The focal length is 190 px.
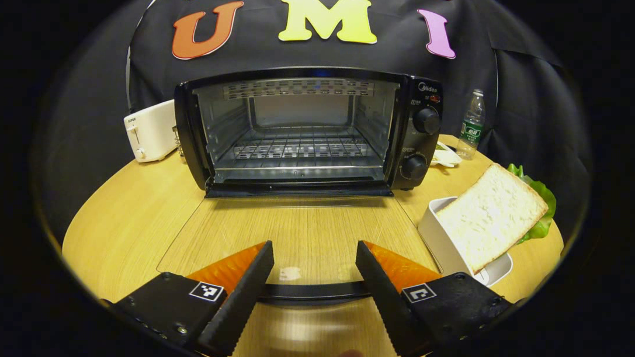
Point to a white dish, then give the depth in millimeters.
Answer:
(436, 234), 154 millimeters

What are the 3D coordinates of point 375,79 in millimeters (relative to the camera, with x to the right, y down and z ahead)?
(59, -112, 157)

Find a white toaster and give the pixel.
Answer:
(149,130)

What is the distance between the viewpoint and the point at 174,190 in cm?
25.3

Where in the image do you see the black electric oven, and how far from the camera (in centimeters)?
(415, 132), 18.1 centimeters

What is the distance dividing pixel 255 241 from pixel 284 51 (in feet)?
1.899

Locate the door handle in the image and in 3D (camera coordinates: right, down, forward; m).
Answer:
(312, 293), at (-0.004, 0.103, 0.122)

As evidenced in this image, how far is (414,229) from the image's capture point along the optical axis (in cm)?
19.4

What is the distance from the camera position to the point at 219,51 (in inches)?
16.15

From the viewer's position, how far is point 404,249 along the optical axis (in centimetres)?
17.2

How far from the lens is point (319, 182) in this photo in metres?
0.229

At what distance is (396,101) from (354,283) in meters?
0.203

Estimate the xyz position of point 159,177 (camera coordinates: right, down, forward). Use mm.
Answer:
(-326, 3, 284)

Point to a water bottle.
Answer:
(472, 123)

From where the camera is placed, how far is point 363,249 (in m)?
0.130

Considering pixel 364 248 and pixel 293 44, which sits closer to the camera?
pixel 364 248

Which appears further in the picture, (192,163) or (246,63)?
(246,63)

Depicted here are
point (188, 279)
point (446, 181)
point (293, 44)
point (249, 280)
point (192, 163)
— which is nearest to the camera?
point (188, 279)

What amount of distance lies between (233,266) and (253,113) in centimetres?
36.2

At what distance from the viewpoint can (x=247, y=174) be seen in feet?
0.789

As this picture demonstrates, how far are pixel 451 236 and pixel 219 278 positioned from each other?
7.50 inches

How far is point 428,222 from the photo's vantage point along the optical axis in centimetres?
16.9
